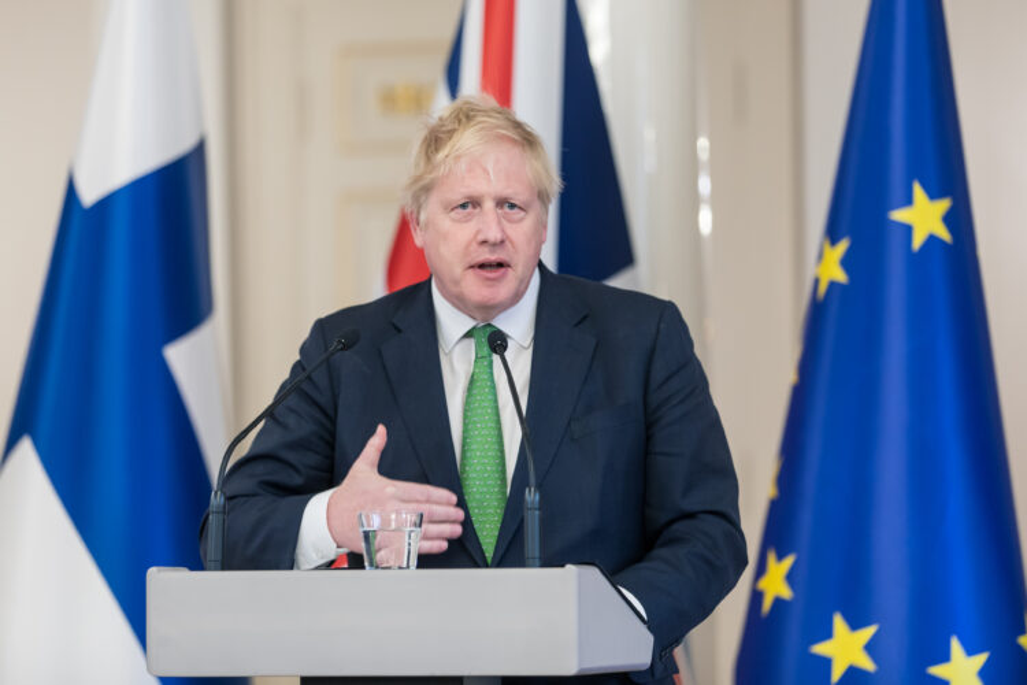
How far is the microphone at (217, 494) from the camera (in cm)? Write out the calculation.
Opposite edges: (350, 331), (206, 570)
Physical span across the view ≈ 33.8 cm
Span in pixels = √((350 − 206)² + (570 − 331)²) = 279 px
Focal length ≈ 3390 px
Distance = focal length × physical span / span in pixels = 3390 × 33.8 / 279 = 410.7 cm
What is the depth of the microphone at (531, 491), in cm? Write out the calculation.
Opposite edges: (498, 328), (538, 566)
Physical span across the view ≈ 28.4 cm
Span in pixels = √((538 − 498)² + (566 − 328)²) = 241 px
Distance = focal length × physical span / span in pixels = 3390 × 28.4 / 241 = 399.5 cm
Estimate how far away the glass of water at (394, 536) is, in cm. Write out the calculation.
Opposite edges: (359, 528), (422, 528)
Physical span across the view ≈ 7.4 cm
Span in pixels = 422 − 359 = 63 px
Distance = focal length × physical span / span in pixels = 3390 × 7.4 / 63 = 398.2 cm
